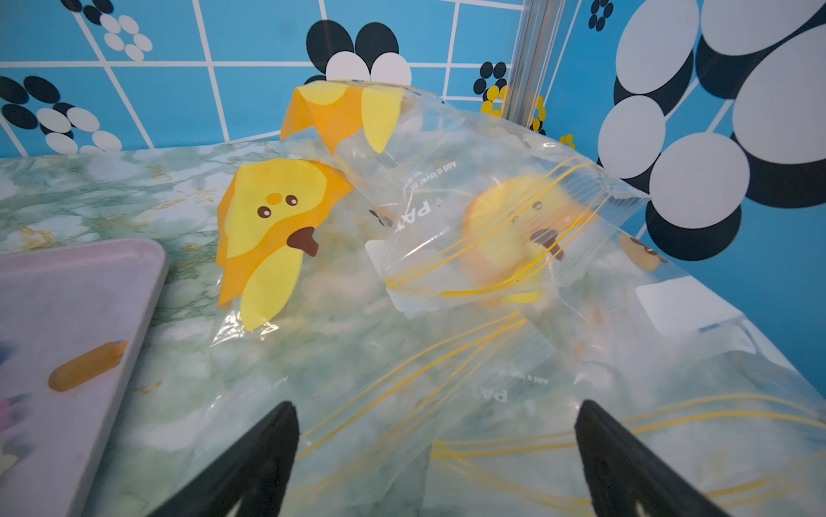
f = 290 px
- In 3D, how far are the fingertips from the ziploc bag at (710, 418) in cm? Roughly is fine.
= 20
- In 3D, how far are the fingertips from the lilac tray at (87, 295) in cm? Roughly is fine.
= 24
